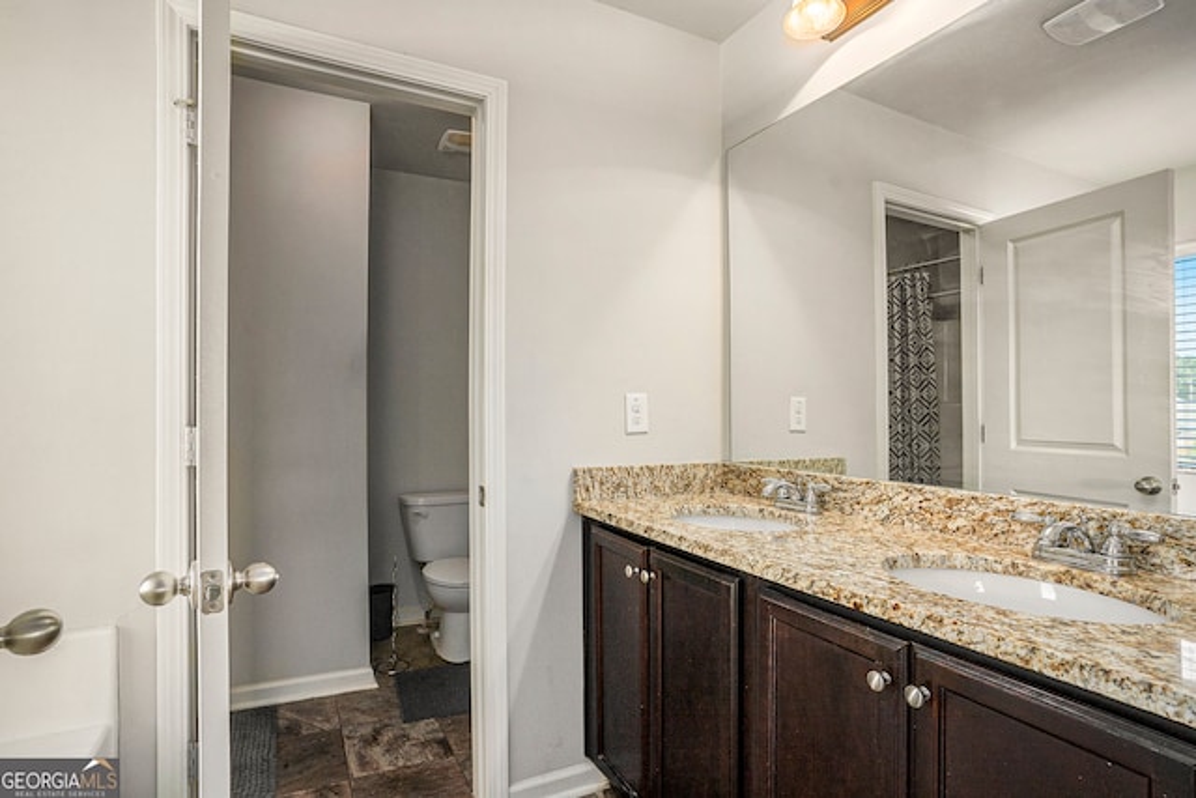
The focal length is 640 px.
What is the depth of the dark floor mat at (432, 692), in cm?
268.6
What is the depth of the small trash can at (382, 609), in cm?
324.6
